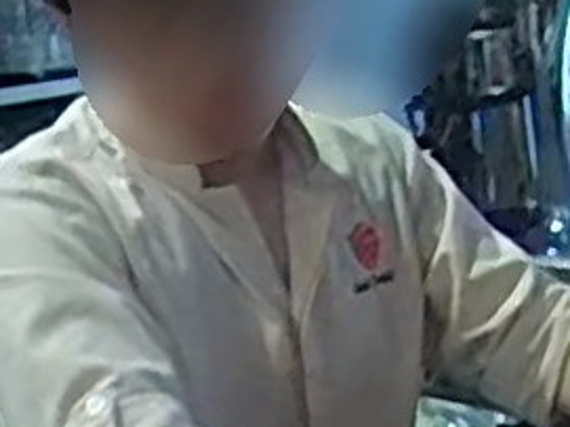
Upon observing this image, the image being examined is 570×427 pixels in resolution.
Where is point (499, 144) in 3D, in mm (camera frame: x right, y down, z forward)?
(268, -87, 1625)

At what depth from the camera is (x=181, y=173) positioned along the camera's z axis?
88.6 cm

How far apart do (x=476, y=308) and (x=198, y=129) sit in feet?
1.048

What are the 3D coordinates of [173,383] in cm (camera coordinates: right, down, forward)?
(-7.0, 10.7, 78.0)

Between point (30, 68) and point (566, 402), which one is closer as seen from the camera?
point (566, 402)

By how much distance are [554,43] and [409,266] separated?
0.553 metres

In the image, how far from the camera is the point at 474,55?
1.580 meters

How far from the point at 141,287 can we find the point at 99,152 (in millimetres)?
118

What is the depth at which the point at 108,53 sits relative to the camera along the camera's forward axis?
0.842 meters

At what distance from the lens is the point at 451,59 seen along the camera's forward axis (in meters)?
1.585

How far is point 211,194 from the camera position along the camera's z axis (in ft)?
2.951

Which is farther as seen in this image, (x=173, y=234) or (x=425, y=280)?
(x=425, y=280)

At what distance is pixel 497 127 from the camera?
5.292ft

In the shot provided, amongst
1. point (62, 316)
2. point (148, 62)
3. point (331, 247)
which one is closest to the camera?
point (62, 316)

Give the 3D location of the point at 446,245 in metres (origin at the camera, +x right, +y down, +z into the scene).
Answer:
(0.128, 0.025, 1.023)

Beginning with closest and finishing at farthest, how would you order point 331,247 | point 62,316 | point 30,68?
point 62,316
point 331,247
point 30,68

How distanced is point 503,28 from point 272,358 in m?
0.734

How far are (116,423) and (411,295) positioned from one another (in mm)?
372

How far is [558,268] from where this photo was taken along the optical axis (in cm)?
152.1

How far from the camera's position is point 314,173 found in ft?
3.226

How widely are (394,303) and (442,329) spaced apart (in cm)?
6.7

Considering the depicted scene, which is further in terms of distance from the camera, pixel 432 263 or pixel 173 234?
pixel 432 263

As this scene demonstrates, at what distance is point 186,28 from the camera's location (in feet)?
2.758
